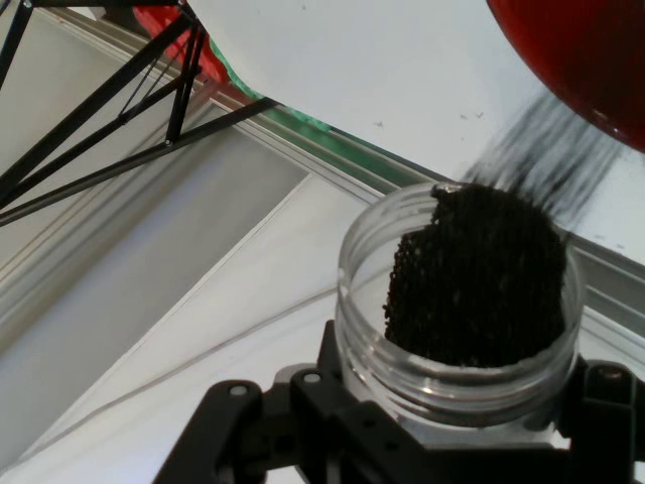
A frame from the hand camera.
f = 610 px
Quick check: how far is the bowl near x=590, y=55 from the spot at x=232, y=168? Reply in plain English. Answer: ~86.6 cm
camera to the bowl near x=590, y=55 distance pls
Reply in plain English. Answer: 24.6 cm from the camera.
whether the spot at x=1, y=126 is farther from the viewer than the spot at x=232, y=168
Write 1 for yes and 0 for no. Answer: 1
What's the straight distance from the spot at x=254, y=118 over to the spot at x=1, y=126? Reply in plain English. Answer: Estimated: 82.6 cm.
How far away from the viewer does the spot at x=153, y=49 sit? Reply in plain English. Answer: It's about 87.1 cm away.
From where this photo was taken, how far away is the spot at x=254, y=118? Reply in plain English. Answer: The depth is 101.0 cm.
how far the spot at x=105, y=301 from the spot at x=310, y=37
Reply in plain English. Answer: I get 61.9 cm.
